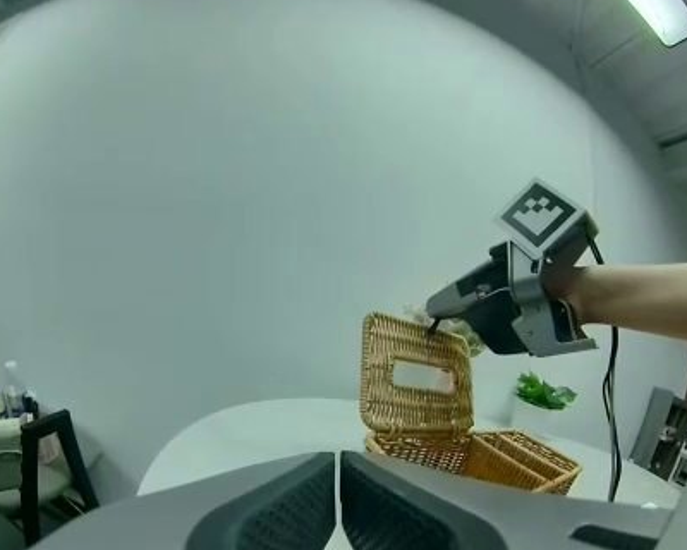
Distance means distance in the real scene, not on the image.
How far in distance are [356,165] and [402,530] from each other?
2.413ft

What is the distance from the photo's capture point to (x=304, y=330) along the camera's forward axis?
625 millimetres

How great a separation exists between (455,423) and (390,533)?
28.1cm

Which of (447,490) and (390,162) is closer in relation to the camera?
(447,490)

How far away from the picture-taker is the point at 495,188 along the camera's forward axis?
2.494 ft

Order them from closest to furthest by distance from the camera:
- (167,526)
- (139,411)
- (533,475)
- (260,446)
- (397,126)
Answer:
(167,526) → (533,475) → (260,446) → (139,411) → (397,126)

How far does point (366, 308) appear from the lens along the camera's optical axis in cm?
65.4

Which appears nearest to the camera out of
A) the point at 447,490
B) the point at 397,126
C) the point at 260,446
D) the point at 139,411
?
the point at 447,490

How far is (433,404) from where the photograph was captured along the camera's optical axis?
0.281m

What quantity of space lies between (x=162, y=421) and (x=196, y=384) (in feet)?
0.536

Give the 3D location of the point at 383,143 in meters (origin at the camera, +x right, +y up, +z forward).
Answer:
(0.111, 0.370, 0.711)

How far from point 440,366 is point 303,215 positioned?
0.493 m

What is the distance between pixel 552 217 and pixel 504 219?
46mm

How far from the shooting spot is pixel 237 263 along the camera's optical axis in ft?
2.035

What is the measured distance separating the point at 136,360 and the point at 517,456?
0.855m

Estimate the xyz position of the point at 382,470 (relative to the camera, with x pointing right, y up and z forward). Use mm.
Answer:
(14, -69, 76)

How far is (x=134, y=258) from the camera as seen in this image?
58.5 cm

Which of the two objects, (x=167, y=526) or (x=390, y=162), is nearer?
(x=167, y=526)

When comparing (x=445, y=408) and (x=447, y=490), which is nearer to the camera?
(x=447, y=490)

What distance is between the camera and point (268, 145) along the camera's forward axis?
663 mm

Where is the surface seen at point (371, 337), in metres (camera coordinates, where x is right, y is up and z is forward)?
(0.032, -0.070, 0.283)

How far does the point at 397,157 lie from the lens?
0.713 meters

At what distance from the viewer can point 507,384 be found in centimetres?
69.9
